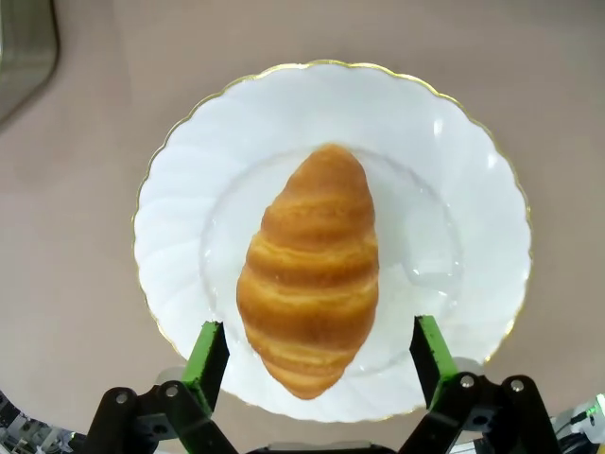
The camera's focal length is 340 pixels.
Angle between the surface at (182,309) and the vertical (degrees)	83 degrees
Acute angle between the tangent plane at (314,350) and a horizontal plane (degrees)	14 degrees
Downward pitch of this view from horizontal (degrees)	67 degrees
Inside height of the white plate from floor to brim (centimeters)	0.9 cm
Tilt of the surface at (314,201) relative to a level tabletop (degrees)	26 degrees
